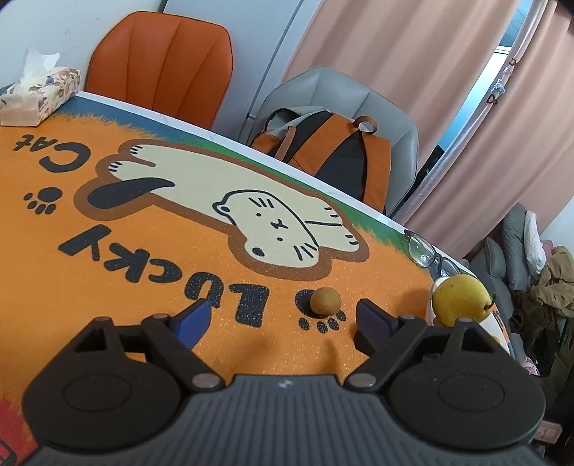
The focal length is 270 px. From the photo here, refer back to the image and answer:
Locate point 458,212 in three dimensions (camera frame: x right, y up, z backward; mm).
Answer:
(1174, 185, -1525)

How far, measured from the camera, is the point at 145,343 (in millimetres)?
83

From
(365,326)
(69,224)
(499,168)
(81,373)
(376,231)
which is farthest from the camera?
(499,168)

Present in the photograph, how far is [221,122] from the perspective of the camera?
90.9cm

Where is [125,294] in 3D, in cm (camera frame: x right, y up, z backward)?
(-11.5, -4.0, -16.6)

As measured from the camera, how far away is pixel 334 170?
0.605 meters

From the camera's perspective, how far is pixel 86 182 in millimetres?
212

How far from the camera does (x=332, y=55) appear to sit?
1100 mm

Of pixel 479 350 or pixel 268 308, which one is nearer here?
pixel 479 350

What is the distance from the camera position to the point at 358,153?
63.1 centimetres

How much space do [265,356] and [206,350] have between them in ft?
0.143

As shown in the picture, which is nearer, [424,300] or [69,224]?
[69,224]

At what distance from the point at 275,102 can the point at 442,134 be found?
114.3 centimetres

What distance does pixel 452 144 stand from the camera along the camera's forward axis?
4.271 feet

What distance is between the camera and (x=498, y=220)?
1.546 meters

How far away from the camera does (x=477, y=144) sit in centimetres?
120.7

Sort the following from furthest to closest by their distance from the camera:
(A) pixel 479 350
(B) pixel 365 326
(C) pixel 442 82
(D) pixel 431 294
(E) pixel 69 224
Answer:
(C) pixel 442 82, (D) pixel 431 294, (E) pixel 69 224, (B) pixel 365 326, (A) pixel 479 350

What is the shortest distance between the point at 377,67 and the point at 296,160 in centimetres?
98.2

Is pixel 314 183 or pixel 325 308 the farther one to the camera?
pixel 314 183

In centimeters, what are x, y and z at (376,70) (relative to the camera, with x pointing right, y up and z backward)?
(47.0, 87.0, -111.3)

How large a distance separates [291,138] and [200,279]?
484 mm

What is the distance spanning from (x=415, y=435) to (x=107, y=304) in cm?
19.0

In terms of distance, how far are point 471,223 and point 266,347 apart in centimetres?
195.2
